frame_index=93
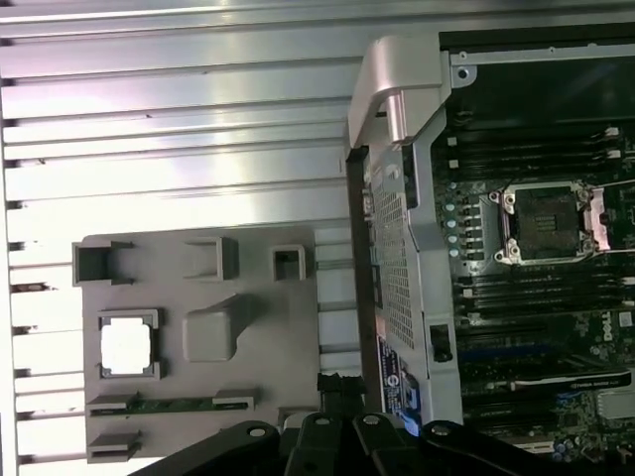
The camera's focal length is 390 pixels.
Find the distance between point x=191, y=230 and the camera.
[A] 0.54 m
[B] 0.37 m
[B]
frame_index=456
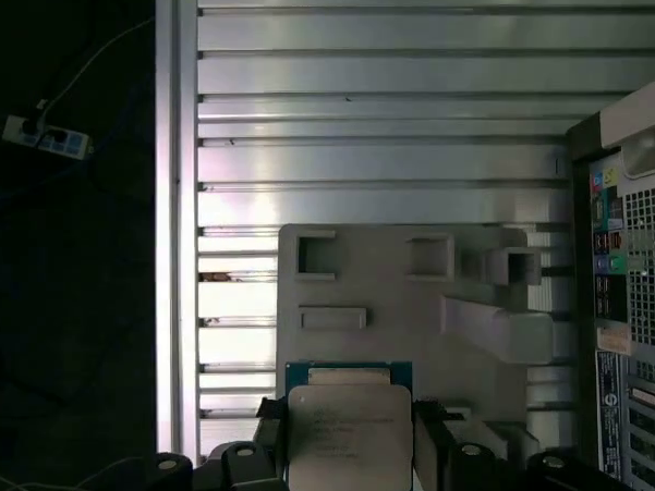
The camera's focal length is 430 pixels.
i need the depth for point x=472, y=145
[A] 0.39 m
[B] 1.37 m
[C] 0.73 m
[A]
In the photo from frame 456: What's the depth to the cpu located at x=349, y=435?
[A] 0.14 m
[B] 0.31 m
[A]
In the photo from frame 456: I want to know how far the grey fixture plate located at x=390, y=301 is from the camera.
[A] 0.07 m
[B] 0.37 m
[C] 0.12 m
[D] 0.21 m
[B]
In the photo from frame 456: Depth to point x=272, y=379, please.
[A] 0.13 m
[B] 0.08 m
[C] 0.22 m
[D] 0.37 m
[D]
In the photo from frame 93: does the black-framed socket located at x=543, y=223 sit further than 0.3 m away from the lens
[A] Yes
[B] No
[A]
